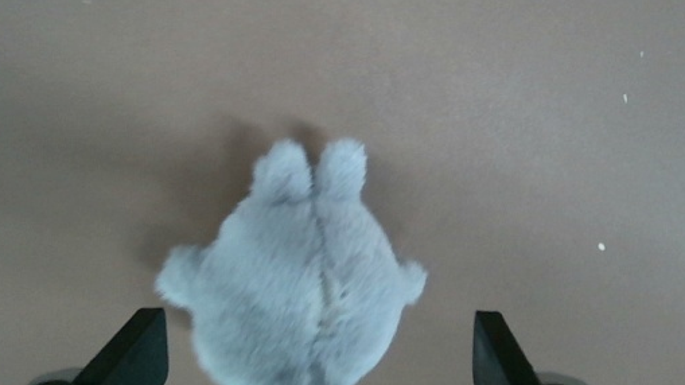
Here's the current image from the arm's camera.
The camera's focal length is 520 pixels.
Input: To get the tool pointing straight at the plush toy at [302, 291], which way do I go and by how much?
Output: Left: 0.9 centimeters, up: 0.3 centimeters.
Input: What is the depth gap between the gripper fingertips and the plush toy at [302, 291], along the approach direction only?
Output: 3.4 centimeters.
